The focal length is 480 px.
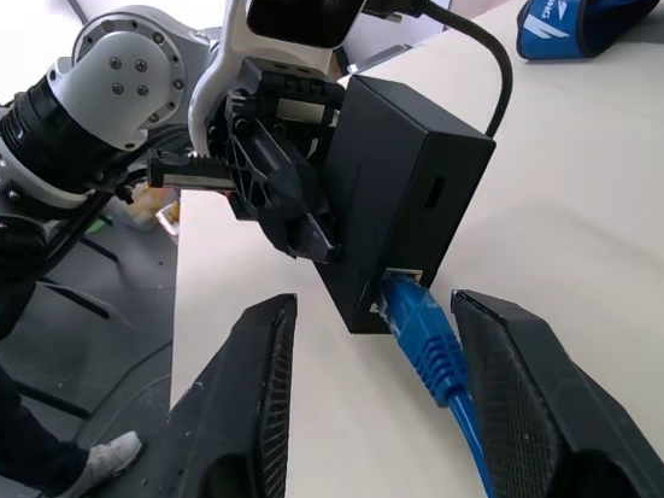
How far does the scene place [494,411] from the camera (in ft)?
0.24

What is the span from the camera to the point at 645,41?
1.456 feet

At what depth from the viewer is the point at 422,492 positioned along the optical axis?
19.1 centimetres

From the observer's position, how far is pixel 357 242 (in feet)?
0.42

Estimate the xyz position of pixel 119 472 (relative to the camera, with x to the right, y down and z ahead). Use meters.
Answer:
(-0.457, 0.480, 0.992)

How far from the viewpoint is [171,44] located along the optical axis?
22.8cm

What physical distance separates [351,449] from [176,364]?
0.15m

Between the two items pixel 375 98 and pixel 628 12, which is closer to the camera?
pixel 375 98

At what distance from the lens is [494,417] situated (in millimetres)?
74

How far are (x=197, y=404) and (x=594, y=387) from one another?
5.5 cm

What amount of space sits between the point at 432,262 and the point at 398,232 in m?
0.02

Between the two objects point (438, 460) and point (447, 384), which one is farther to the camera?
point (438, 460)

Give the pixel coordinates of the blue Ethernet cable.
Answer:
[425,339]

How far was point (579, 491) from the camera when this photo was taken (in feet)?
0.19

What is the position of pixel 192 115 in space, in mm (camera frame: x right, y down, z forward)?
(-57, -54, 193)

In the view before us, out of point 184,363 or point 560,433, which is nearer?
point 560,433

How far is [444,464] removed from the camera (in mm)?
197

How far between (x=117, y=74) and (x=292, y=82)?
0.11 m
